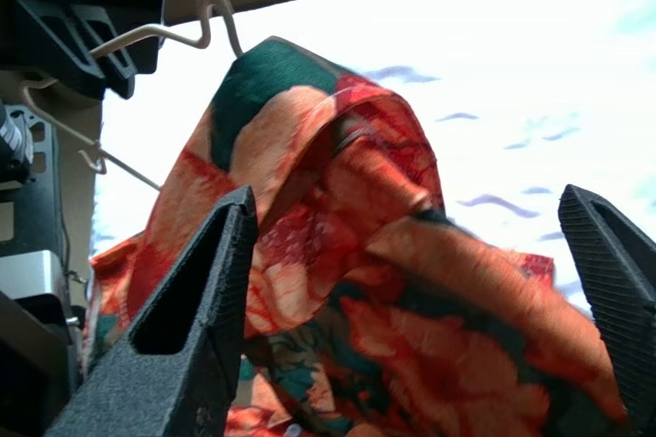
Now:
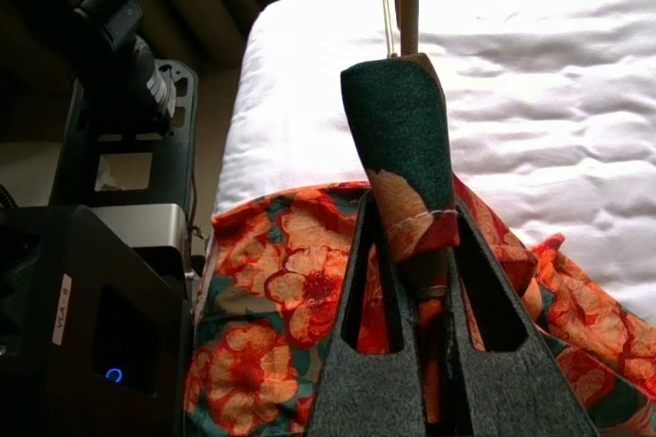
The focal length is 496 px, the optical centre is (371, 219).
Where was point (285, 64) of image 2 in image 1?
[149, 102]
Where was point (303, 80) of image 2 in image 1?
[169, 115]
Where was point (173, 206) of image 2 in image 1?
[46, 253]
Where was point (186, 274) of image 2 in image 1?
[67, 320]
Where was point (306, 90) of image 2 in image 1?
[174, 125]
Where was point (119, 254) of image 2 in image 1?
out of view
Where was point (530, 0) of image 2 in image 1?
[372, 31]
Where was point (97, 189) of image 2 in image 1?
out of view
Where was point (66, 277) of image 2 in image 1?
out of view
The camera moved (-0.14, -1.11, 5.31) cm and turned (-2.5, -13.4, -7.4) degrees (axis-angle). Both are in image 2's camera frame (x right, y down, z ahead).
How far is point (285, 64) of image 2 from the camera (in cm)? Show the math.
Match in image 1: (149, 102)
Lens distortion: small
With the camera's turn undone = (149, 102) rotated by (2.5, 13.4, 7.4) degrees = (292, 69)
Shift in x = 292 - 285 = 7 px, too small to triangulate
Depth ≈ 64.0 cm
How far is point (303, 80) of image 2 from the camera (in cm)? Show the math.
Match in image 1: (169, 115)
Lens distortion: small
With the camera's turn undone = (169, 115) rotated by (2.5, 13.4, 7.4) degrees = (308, 82)
Shift in x = 308 - 303 = 5 px, too small to triangulate
Depth ≈ 62.1 cm
